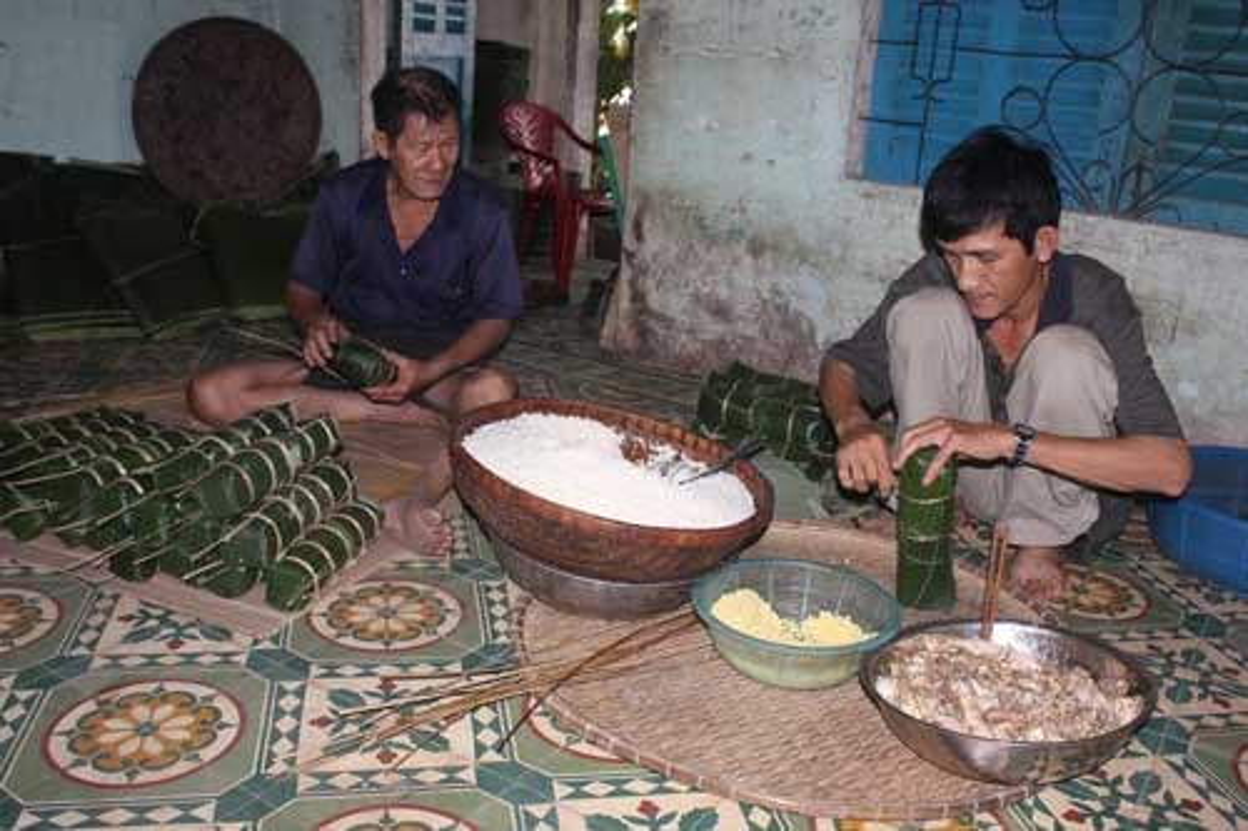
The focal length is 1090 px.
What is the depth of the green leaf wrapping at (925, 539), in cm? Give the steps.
Edge pixels: (927, 447), (926, 609)
True size ≈ 38.5 cm
Size in the image = √((927 − 926)² + (609 − 447)²) = 162 px
Distance = focal length × true size ÷ size in the image = 1090 × 38.5 ÷ 162 = 259.0 cm
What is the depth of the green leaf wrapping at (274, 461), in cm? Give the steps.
Edge pixels: (200, 510), (332, 422)
True size ≈ 39.9 cm
Size in the image = √((332 − 200)² + (510 − 422)²) = 159 px
Distance = focal length × true size ÷ size in the image = 1090 × 39.9 ÷ 159 = 273.5 cm
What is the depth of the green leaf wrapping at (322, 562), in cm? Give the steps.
Edge pixels: (269, 605), (375, 506)
True size ≈ 35.8 cm
Size in the image = √((375 − 269)² + (605 − 506)²) = 145 px
Distance = focal length × true size ÷ size in the image = 1090 × 35.8 ÷ 145 = 269.1 cm
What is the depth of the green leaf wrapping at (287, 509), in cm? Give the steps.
Edge pixels: (226, 562), (343, 465)
True size ≈ 38.0 cm
Size in the image = √((343 − 226)² + (562 − 465)²) = 152 px
Distance = focal length × true size ÷ size in the image = 1090 × 38.0 ÷ 152 = 272.5 cm
